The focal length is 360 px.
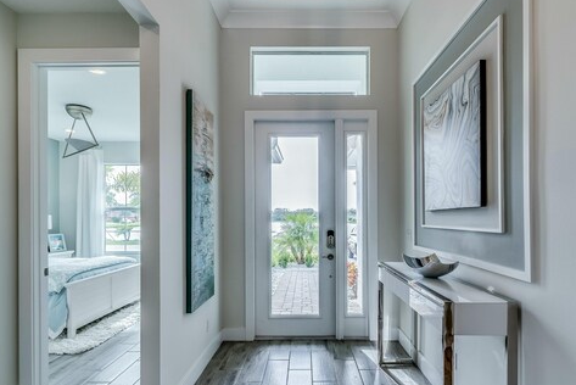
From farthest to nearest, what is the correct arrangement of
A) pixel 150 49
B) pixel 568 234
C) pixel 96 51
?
pixel 96 51
pixel 150 49
pixel 568 234

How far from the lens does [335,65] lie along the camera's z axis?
3779 millimetres

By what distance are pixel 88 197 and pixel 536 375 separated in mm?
7865

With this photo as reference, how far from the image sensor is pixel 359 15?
3.64m

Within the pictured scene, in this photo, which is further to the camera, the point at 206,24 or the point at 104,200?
the point at 104,200

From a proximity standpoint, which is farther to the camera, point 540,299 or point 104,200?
point 104,200

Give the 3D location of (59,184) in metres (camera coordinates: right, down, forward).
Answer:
(-4.57, -0.13, 7.46)

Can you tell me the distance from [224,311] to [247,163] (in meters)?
1.50

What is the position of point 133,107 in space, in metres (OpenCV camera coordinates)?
(-2.23, -1.21, 5.41)

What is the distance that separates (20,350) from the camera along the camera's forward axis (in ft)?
8.10

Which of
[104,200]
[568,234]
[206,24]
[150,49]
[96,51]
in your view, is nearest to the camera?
[568,234]

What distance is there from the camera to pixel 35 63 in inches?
103

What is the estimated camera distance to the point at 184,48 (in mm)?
2640

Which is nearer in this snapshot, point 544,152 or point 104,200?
point 544,152

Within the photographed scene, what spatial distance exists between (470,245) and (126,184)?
7.36 m

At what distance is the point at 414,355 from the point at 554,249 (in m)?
1.97

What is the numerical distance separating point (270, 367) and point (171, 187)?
170 centimetres

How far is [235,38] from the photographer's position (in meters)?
3.75

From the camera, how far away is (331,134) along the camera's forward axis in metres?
3.70

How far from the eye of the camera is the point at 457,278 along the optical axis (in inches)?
82.9

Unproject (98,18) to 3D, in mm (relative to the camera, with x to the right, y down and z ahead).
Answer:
(-1324, -1206, 2671)

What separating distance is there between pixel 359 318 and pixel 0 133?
3.26 metres

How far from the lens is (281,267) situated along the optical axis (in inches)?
144
